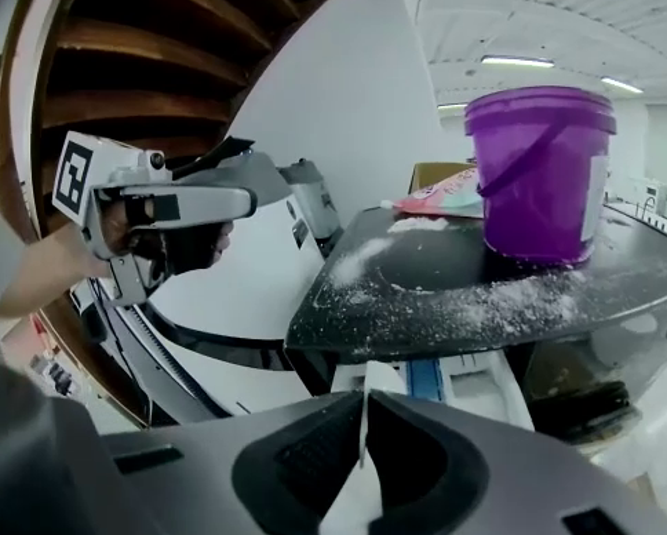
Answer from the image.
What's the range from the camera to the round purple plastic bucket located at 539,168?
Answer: About 120 millimetres from the camera.
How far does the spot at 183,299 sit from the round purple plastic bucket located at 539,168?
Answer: The distance is about 538 millimetres.
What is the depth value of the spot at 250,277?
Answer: The spot at 250,277 sits about 397 millimetres away.
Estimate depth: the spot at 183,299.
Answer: It's about 359 millimetres away.
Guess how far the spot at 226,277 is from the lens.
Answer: Roughly 380 millimetres.
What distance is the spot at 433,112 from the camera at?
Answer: Maybe 1123 millimetres.
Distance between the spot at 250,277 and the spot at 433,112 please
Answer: approx 1511 millimetres
